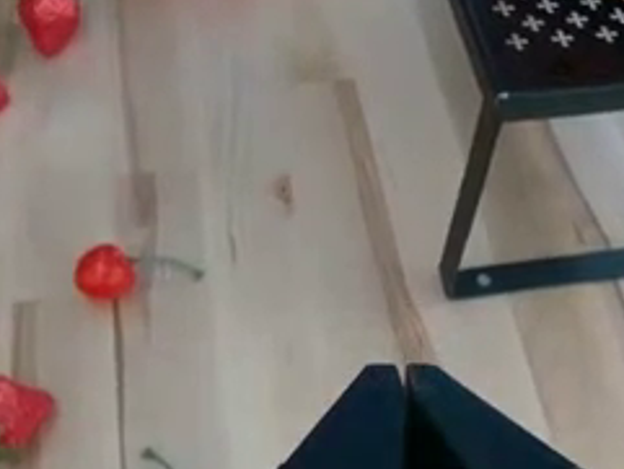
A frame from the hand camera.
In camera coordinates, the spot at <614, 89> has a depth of 0.270m.
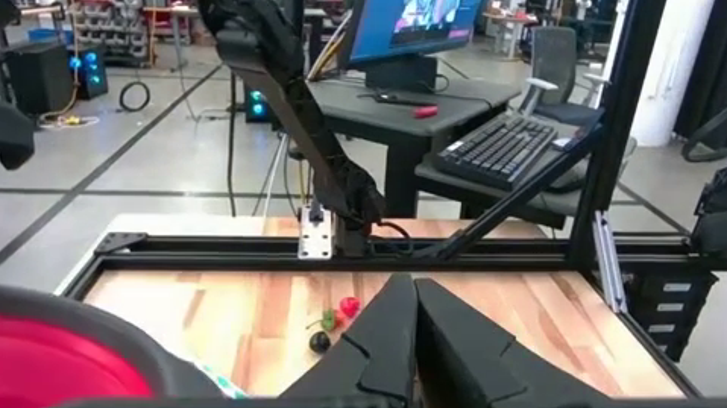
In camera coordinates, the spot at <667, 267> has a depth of 0.792m.
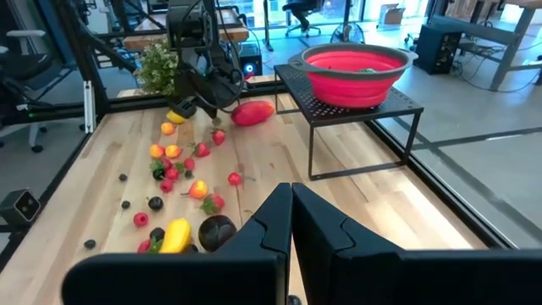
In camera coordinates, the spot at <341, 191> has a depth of 0.522m.
